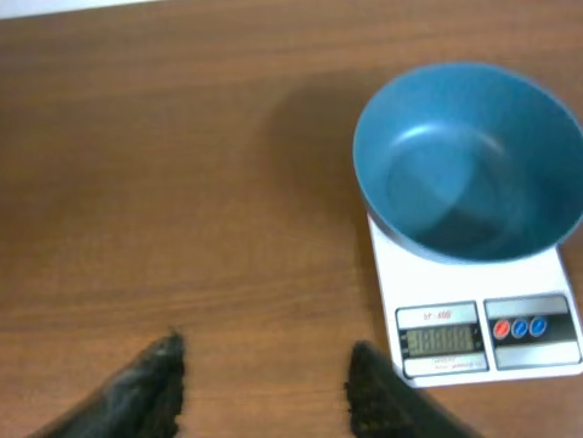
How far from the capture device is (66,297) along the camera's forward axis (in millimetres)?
366

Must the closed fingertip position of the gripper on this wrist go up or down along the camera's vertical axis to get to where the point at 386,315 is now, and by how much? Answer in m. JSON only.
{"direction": "down", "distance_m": 0.047}

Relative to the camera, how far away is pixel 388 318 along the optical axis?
33.3cm

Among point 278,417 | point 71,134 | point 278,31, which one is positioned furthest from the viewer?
point 278,31

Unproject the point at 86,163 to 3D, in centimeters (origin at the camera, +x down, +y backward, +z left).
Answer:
(-6.1, -42.1, 22.5)

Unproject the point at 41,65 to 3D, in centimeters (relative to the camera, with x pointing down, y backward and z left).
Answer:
(-19.3, -47.6, 31.3)

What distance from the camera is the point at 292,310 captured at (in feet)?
1.17

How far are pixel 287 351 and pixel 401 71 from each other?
1.086ft

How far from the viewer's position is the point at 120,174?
415mm

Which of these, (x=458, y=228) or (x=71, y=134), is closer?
(x=458, y=228)

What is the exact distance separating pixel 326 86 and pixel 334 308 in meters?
0.25

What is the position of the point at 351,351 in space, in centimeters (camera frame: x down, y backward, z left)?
(11.4, -34.3, -5.2)

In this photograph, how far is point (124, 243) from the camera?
385mm

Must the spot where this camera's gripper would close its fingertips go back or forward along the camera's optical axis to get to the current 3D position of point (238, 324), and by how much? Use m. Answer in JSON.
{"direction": "forward", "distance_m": 0.259}

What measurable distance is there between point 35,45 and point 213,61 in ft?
0.78

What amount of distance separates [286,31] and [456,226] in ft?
1.03

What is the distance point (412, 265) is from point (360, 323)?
68 mm

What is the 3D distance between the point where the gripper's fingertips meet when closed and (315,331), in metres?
0.26

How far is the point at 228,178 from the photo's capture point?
0.41 metres

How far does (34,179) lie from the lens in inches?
16.35

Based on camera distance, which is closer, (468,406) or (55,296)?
(468,406)

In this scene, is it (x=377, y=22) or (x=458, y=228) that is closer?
(x=458, y=228)

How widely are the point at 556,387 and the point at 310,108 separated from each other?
0.34 m

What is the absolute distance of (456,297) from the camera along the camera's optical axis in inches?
13.19

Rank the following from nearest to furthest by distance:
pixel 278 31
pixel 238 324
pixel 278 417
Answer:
pixel 278 417, pixel 238 324, pixel 278 31

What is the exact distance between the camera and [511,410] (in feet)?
1.06

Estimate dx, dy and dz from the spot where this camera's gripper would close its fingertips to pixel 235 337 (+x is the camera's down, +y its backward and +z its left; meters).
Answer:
(0.072, -0.254, 0.045)
